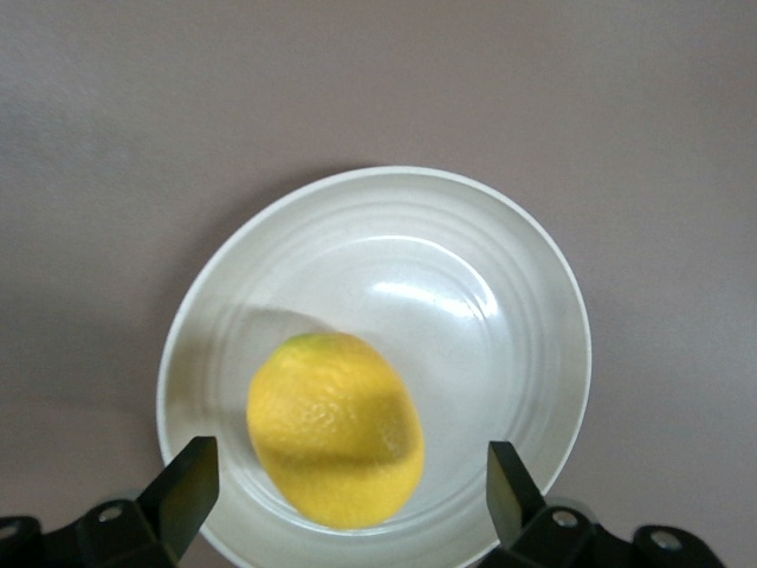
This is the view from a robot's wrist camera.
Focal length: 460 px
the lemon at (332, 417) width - 0.060 metres
